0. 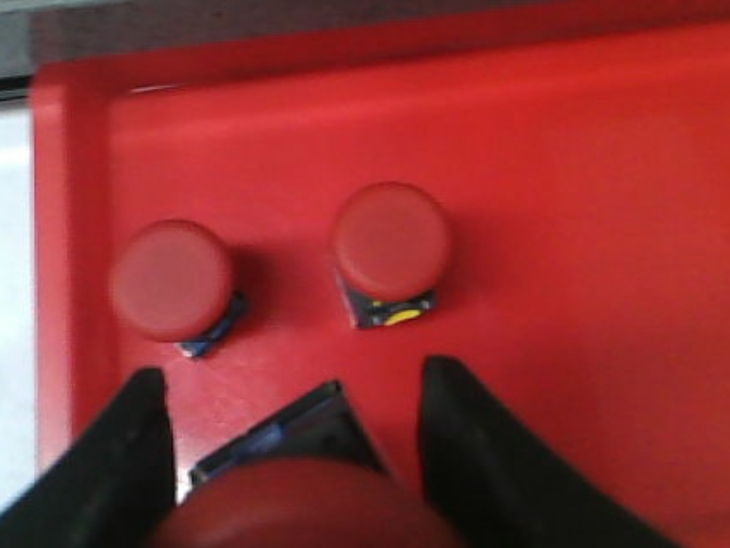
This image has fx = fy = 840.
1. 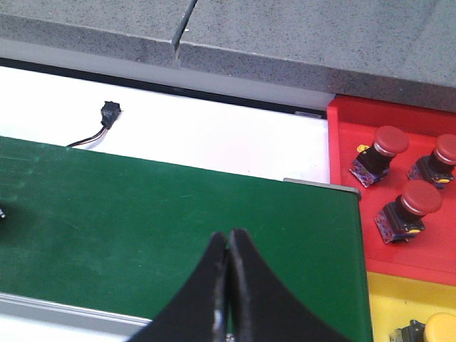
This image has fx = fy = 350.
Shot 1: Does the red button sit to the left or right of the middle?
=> right
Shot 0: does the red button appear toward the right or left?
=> left
